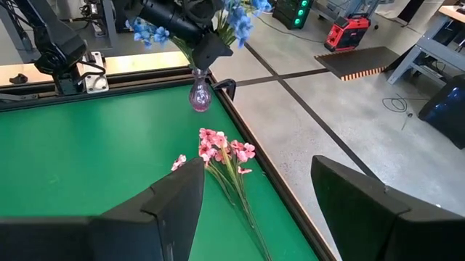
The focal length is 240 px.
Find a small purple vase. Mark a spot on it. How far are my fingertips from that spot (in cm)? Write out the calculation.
Where the fingertips would meet: at (254, 168), depth ≈ 10.9 cm
Small purple vase: at (199, 94), depth ≈ 61.4 cm
Forward = object depth - fingertip depth = 61.4 - 10.9 = 50.5 cm
Right of the fingertips ≈ -9.4 cm
Down from the fingertips ≈ -10.7 cm
Distance = √(forward² + right² + down²) = √(50.5² + (-9.4)² + (-10.7)²) = 52.5 cm
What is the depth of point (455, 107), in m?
2.036
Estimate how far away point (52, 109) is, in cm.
55.8
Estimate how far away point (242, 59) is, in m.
2.465
